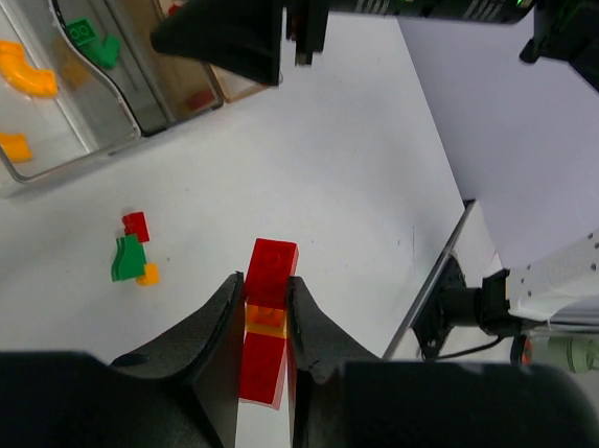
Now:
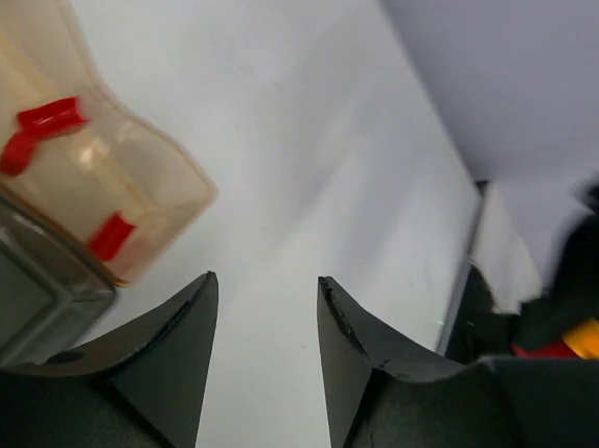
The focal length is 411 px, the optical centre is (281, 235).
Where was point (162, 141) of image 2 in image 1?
hidden
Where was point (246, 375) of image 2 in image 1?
hidden
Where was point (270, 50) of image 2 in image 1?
[336, 42]
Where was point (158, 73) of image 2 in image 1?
hidden
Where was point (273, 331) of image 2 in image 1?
[302, 231]
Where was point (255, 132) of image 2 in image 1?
[316, 91]
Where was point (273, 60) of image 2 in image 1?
[337, 49]
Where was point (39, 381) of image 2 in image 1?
on the gripper
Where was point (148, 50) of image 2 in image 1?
hidden
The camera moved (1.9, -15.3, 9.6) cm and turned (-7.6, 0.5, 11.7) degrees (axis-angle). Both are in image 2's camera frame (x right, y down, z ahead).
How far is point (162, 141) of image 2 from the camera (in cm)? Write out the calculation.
Same point in image 1: hidden, so can't triangulate
Estimated depth ≈ 31.7 cm
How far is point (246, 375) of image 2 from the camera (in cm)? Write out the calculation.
Same point in image 1: hidden, so can't triangulate
Estimated depth ≈ 33.3 cm
